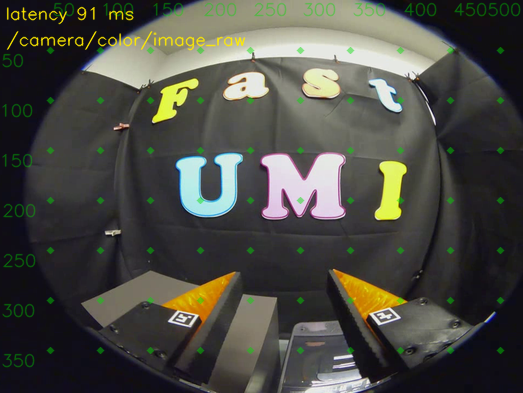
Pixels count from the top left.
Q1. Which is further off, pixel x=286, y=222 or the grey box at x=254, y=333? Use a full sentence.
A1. Measured from the camera, the farther of pixel x=286, y=222 and the grey box at x=254, y=333 is pixel x=286, y=222.

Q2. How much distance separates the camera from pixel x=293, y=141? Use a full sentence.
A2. Pixel x=293, y=141 sits 74.1 cm from the camera.

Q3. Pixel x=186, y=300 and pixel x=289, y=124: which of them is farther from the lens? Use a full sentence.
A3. Given pixel x=186, y=300 and pixel x=289, y=124, the farther one from the lens is pixel x=289, y=124.

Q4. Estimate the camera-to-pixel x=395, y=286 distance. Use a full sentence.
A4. From the lens, pixel x=395, y=286 is about 66.7 cm away.

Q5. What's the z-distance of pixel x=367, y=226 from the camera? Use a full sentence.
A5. The distance between the lens and pixel x=367, y=226 is 70.0 cm.

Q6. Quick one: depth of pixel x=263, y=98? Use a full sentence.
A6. From the viewpoint of this photo, pixel x=263, y=98 is 75.2 cm away.

